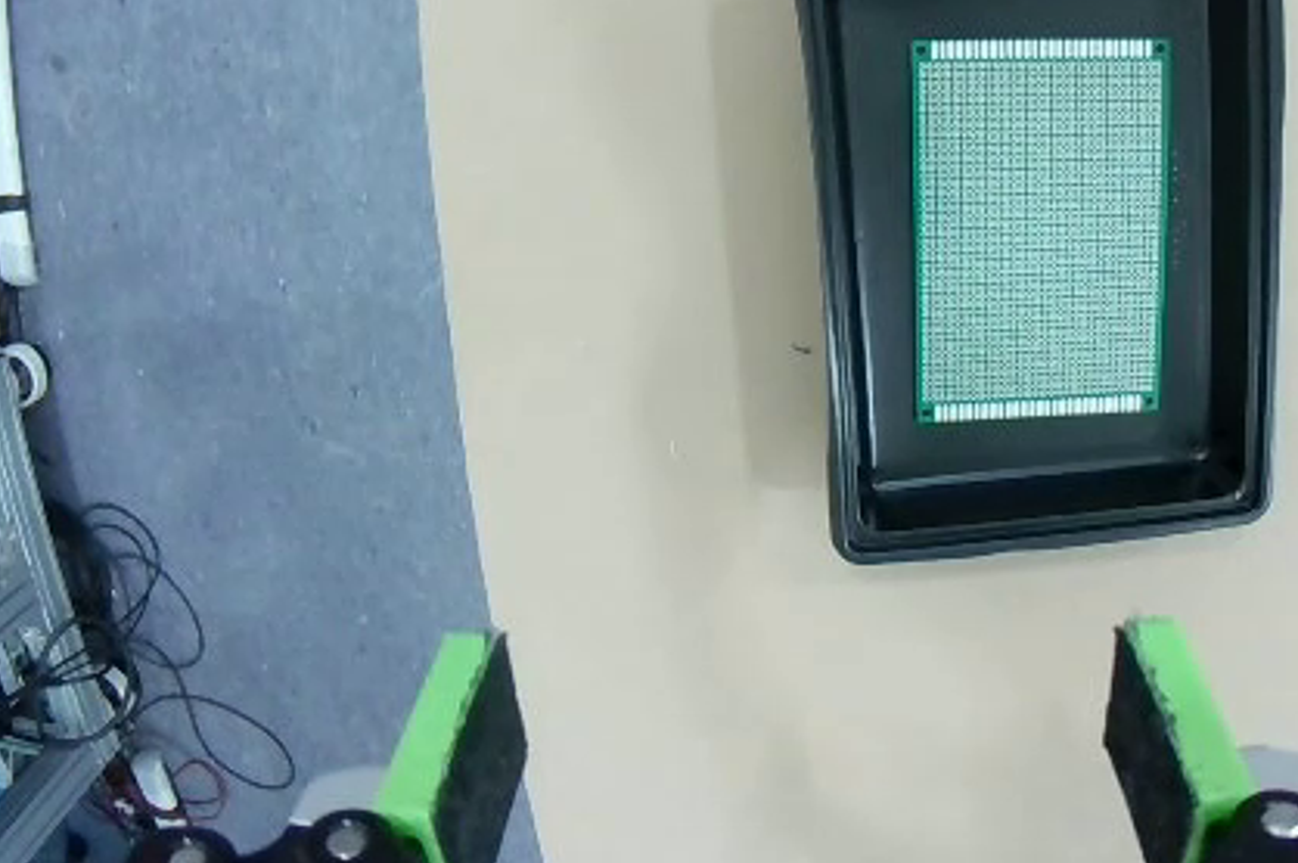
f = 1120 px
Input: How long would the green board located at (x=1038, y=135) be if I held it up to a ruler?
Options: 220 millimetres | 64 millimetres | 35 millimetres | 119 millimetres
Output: 119 millimetres
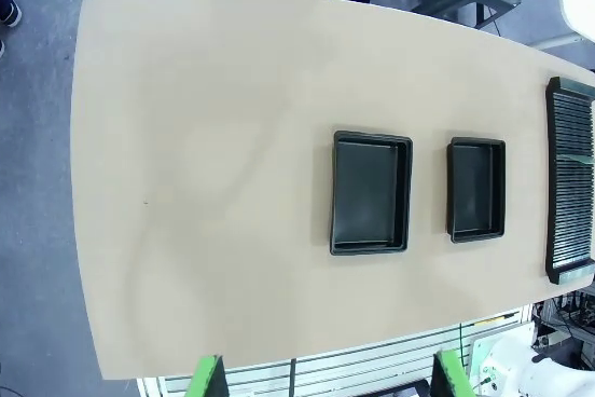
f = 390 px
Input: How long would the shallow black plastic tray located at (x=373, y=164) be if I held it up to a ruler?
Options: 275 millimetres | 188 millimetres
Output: 188 millimetres
